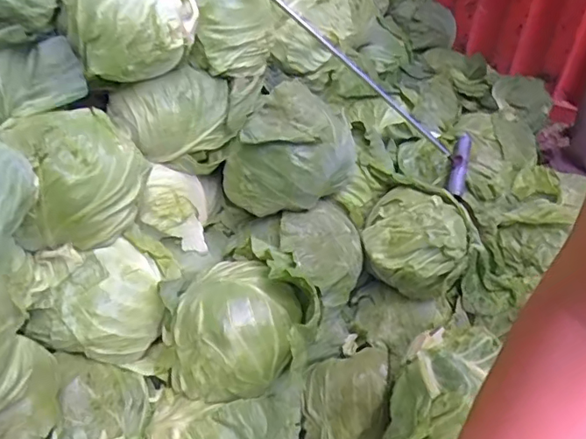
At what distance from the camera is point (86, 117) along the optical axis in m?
0.63

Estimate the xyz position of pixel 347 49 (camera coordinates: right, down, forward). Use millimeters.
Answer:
(105, -327, 1040)

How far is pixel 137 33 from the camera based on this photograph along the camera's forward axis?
2.029 ft

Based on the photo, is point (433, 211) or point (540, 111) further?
point (540, 111)

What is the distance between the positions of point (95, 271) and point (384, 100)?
0.56m

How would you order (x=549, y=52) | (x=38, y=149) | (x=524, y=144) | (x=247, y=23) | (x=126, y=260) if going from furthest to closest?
(x=549, y=52)
(x=524, y=144)
(x=247, y=23)
(x=126, y=260)
(x=38, y=149)

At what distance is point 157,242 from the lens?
0.74m

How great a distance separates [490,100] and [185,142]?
2.348 feet

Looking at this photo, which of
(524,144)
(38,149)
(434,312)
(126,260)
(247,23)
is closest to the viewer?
(38,149)

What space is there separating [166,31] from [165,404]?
445 mm

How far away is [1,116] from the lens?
0.62 meters

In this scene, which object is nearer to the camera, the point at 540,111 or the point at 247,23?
the point at 247,23

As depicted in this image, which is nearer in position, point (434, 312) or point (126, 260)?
point (126, 260)

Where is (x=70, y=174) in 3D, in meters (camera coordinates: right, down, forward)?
(-0.235, -0.048, 0.591)

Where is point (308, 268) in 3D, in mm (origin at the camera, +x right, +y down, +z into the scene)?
(21, 63, 710)

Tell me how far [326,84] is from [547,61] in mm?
765

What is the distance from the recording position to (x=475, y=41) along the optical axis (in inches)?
57.80

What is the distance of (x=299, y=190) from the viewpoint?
718 millimetres

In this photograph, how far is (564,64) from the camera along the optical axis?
1404mm

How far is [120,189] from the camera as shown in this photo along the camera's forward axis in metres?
0.63

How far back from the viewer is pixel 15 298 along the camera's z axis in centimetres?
59.2

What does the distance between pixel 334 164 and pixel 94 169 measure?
0.30 m

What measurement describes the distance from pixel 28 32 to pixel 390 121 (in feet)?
1.86
